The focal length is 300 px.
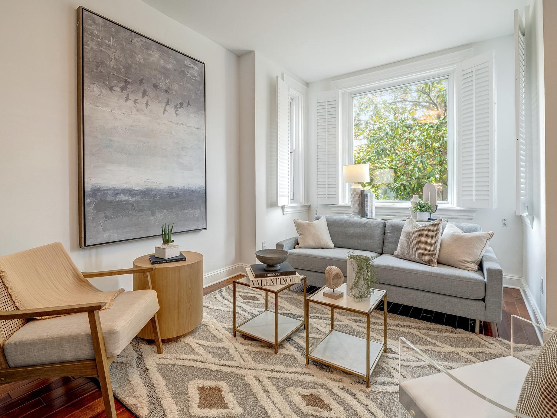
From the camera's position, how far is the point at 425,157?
13.3ft

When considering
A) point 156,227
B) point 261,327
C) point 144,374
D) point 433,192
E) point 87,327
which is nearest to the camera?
point 87,327

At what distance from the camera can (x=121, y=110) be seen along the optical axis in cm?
256

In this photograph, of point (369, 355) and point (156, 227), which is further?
point (156, 227)

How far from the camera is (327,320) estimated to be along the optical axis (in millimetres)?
2523

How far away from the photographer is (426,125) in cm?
405

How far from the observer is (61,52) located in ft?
7.34

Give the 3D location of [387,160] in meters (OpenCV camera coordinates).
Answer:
(1.60, -0.72, 4.35)

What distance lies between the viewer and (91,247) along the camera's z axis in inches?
97.5

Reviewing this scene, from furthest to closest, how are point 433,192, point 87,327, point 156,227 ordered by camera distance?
point 433,192 > point 156,227 > point 87,327

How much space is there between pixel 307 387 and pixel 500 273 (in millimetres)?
1656

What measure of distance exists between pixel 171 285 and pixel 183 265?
161 millimetres

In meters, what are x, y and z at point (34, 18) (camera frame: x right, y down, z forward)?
(-1.69, -1.33, 2.09)

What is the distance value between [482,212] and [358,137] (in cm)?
195

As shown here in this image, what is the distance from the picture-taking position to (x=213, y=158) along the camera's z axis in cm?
351

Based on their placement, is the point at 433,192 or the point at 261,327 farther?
the point at 433,192

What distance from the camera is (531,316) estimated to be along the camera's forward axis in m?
2.55

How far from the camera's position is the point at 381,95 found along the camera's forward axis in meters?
4.40

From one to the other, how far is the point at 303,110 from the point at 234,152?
1614 millimetres

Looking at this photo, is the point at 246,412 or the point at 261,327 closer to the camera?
the point at 246,412

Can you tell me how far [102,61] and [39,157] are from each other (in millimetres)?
912

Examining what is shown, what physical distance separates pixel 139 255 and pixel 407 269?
240cm

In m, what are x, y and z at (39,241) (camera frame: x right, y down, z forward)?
(-1.68, 0.22, 2.18)
